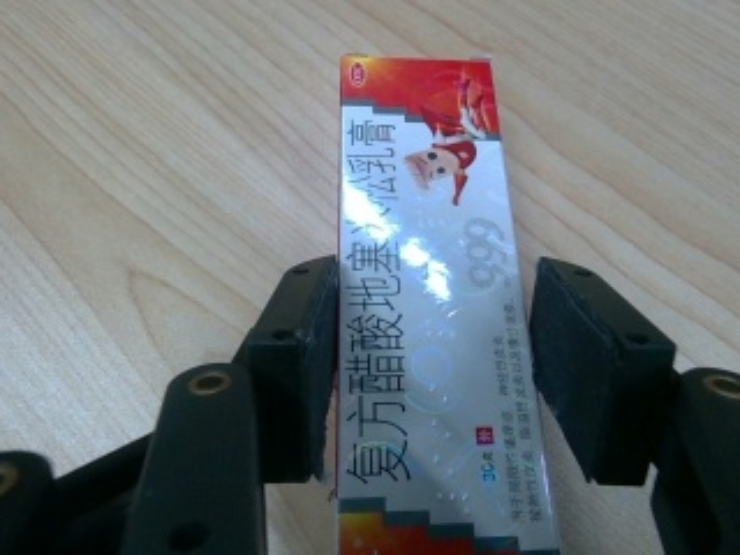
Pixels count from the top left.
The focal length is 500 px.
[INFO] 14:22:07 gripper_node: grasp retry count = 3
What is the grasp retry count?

3

Need the closer of the spot at column 135, row 102 and the spot at column 419, row 65 to the camera.

spot at column 419, row 65

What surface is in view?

A light wood-grain tabletop

What is the distance between the camera and the red-and-white ointment carton @ column 433, row 313? (Unit: m) Leave out the unit.

0.087

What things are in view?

A printed box, black gripper fingers, a wood-grain surface

What is the distance between the camera and the spot at column 396, row 387? (Unit: m) Leave out the unit.

0.082

Which of these is closer to the viewer: the spot at column 618, row 144 or the spot at column 227, row 385?

spot at column 227, row 385

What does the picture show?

A long box with Chinese writing and red ends sits between two black gripper fingers above a light wood-grain surface.

